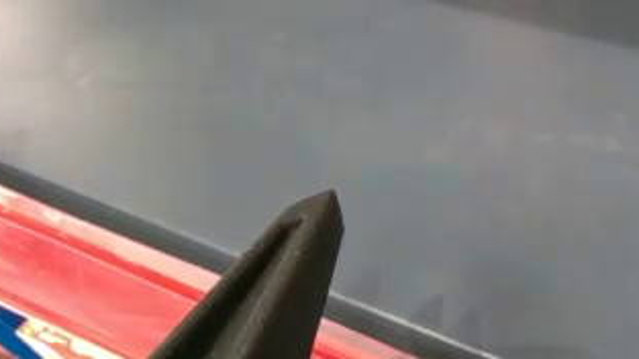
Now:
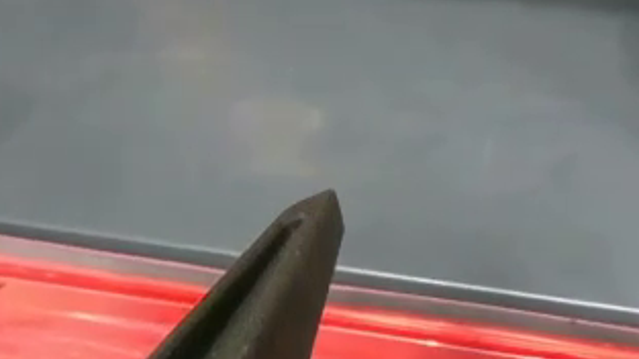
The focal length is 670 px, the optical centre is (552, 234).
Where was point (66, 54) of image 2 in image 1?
[459, 120]
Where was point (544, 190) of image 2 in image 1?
out of view
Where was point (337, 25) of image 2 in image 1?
out of view
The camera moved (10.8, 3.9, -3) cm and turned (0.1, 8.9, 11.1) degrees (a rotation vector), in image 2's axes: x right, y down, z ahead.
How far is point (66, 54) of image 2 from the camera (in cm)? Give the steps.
Same point in image 1: (459, 120)
Lens distortion: small
With the camera's turn undone = (459, 120) rotated by (-0.1, -8.9, -11.1) degrees = (329, 148)
Parallax in x = 329 - 66 = 263 px
Pixels from centre = 329 - 552 = -223 px
Depth = (focal length · move right - pixels from centre · move ahead) / parallax = (670 · 10.8 - (-223) · (-3)) / 263 = (7236 - 669) / 263 = 6567 / 263 = 25.0 cm
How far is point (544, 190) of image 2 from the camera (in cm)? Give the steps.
Same point in image 1: out of view, so can't triangulate
Depth ≈ 20.2 cm
